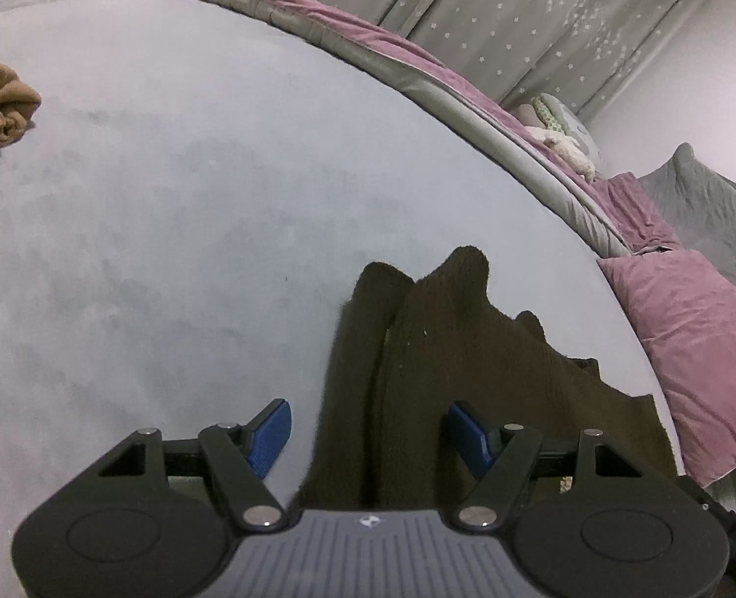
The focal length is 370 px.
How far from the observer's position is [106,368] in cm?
12.1

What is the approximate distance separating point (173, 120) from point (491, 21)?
216.6cm

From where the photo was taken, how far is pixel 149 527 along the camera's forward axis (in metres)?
0.047

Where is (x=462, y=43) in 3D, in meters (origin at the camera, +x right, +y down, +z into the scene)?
(0.545, -1.503, 1.704)

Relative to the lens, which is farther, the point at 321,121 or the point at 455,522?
the point at 321,121

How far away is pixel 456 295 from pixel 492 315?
43 mm

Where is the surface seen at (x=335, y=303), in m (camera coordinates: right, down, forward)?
(-0.020, 0.003, 0.219)

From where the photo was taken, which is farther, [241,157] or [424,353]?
[241,157]

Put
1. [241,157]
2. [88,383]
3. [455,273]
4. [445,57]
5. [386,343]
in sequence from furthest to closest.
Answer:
[445,57] > [241,157] > [455,273] > [386,343] > [88,383]

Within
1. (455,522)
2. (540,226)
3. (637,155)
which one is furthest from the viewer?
(637,155)

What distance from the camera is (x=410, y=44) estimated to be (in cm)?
75.4

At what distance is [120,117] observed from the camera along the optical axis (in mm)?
217

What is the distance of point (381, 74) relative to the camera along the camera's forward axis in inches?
28.96

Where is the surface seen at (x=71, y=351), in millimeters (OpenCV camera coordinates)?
(-125, 20, 115)

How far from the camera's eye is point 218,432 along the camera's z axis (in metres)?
0.093

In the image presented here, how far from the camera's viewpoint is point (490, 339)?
0.681 feet

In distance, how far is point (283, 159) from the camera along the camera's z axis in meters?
0.296

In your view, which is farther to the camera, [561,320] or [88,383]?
[561,320]

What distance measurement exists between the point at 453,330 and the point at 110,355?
161 mm

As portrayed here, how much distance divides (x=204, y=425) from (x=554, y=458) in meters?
0.128

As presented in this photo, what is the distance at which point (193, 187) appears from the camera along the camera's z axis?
216mm

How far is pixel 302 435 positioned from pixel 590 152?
6.188ft

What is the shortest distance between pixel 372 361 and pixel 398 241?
16.3 cm
